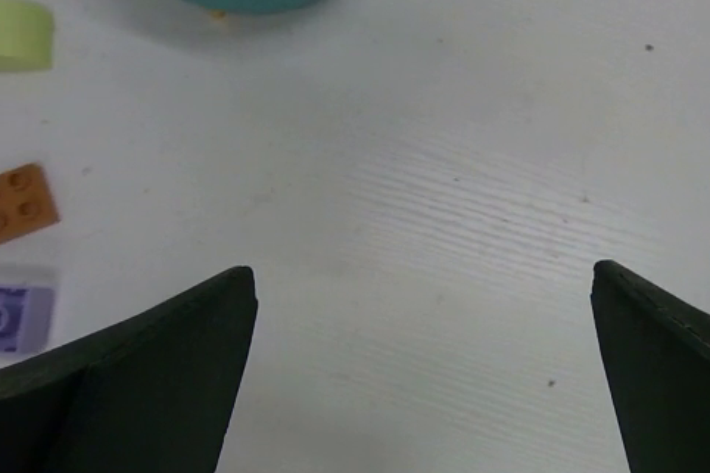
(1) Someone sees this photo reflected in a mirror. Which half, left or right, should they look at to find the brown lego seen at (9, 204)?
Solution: right
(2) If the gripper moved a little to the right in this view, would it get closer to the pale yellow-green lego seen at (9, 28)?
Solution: no
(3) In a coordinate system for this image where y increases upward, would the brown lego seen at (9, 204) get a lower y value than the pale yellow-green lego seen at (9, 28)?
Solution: yes
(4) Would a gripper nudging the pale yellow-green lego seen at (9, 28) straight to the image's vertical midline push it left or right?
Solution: right
